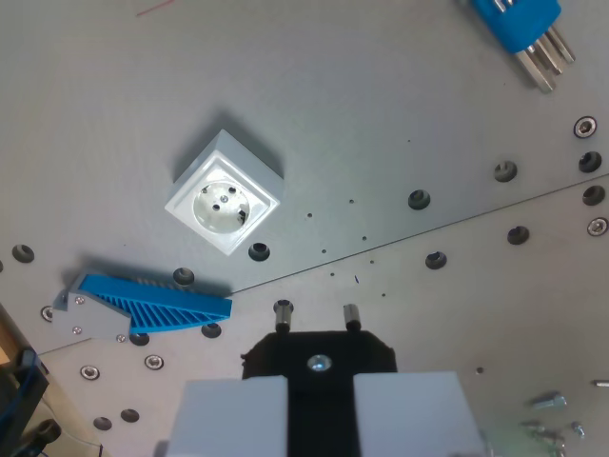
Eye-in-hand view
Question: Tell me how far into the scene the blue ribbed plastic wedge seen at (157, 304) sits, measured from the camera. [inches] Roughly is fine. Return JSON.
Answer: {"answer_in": 19}

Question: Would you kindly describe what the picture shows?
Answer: The picture shows a grey metal work surface with drilled holes, on which lie a white socket, a blue ribbed part attached to a grey piece, and a blue item with metal prongs, with a gripper visible at the lower edge.

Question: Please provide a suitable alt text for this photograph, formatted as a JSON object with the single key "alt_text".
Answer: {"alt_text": "Overhead view of a white socket and a blue ribbed part on a grey metal work surface with drilled holes, with a gripper at the lower edge."}

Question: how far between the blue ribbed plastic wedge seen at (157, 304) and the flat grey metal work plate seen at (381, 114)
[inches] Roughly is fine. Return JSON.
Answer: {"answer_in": 9}

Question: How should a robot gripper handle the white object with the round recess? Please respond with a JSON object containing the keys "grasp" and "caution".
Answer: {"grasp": "Close the jaws on two opposite outer sides of the square housing, after aligning the gripper with its rotated orientation.", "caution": "Use moderate force and keep the jaws clear of the recess at the centre."}

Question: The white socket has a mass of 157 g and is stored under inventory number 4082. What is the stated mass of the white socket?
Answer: 157 g

